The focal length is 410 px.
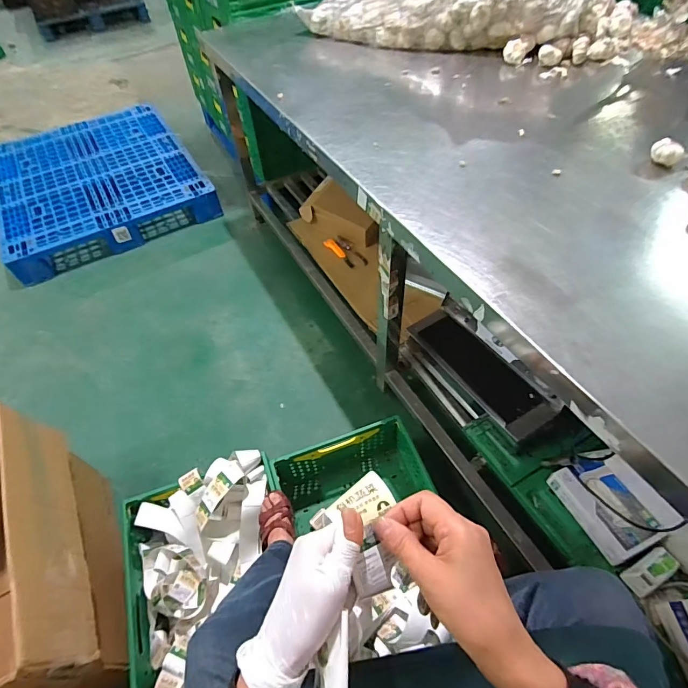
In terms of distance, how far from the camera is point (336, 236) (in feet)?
5.445

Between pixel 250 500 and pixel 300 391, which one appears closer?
pixel 250 500

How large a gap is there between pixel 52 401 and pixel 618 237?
5.562 feet

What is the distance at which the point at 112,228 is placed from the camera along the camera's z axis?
6.152 feet

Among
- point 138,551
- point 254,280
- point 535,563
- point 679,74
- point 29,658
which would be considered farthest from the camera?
point 254,280

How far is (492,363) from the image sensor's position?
44.06 inches

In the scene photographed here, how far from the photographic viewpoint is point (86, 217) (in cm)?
190.0

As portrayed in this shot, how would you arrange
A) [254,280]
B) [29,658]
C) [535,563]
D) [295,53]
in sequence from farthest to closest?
[254,280]
[295,53]
[535,563]
[29,658]

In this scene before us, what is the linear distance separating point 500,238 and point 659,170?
438mm

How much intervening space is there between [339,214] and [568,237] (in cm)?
102.2

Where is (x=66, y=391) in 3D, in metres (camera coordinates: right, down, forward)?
(-0.989, 0.173, 1.459)

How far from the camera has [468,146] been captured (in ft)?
3.110

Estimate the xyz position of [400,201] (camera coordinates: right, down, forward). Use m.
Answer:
(0.116, -0.288, 0.852)

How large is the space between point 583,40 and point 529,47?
13.9 cm

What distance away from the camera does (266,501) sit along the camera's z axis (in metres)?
1.023

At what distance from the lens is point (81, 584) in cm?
84.8

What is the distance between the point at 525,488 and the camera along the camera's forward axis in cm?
102.8

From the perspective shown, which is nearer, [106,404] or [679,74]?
[679,74]

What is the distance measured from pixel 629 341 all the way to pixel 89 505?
1335 millimetres

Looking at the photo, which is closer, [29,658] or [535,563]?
[29,658]

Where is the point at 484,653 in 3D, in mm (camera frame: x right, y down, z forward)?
(90, 198, 251)

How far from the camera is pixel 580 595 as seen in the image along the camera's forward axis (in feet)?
1.643

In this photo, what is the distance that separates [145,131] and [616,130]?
231.8 cm
